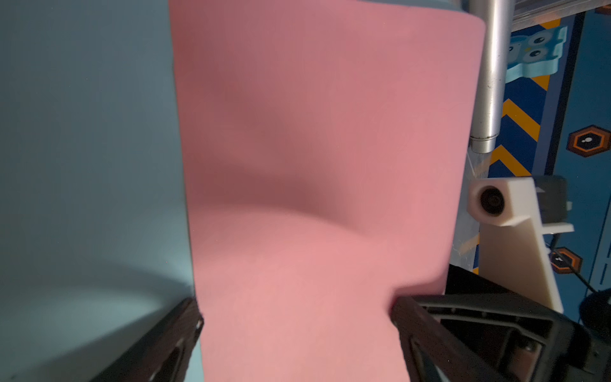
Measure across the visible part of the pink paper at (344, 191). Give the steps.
Real span ~ 13.9 cm
Opposite edges: (186, 191), (459, 191)
Span in the image = 459 - 186 = 273 px
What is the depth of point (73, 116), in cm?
6.6
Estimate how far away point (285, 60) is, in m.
0.09
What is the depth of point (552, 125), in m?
0.38
